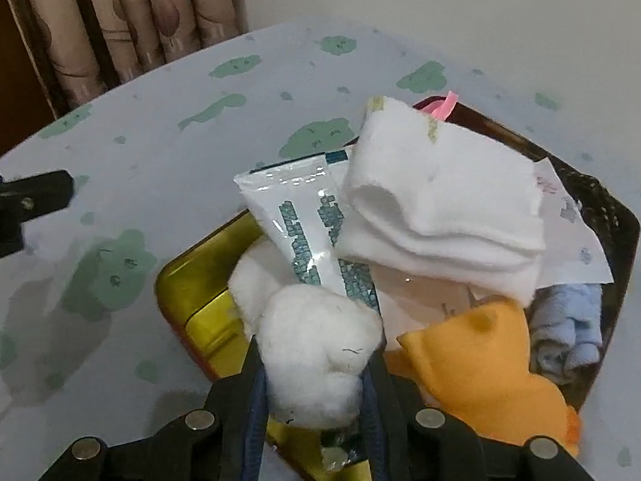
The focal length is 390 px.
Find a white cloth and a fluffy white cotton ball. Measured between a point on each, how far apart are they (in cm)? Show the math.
White cloth: pixel (446, 203), depth ≈ 12.2 cm
Fluffy white cotton ball: pixel (318, 338), depth ≈ 10.3 cm
Gap in the image plane ≈ 5.8 cm
Depth gap = 12.2 − 10.3 = 1.9 cm
Total distance = √(gap in the image plane² + depth gap²) = √(5.8² + 1.9²) = 6.1 cm
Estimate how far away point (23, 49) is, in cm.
44.4
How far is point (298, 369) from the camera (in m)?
0.100
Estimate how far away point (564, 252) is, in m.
0.137
